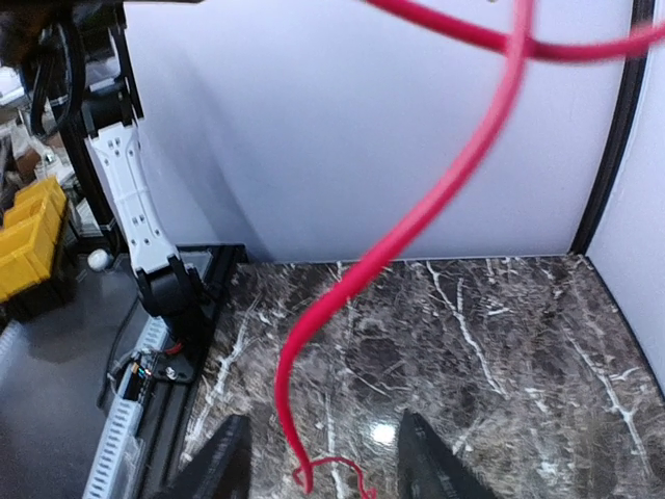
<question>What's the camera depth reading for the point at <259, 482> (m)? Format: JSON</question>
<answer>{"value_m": 0.352}</answer>
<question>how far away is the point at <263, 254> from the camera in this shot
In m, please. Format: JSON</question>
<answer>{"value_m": 0.717}</answer>
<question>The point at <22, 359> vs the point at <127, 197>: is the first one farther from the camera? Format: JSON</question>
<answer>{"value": true}</answer>
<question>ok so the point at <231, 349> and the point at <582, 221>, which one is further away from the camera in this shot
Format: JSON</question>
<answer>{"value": "point at <582, 221>"}</answer>
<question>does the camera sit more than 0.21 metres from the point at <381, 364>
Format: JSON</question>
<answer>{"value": true}</answer>
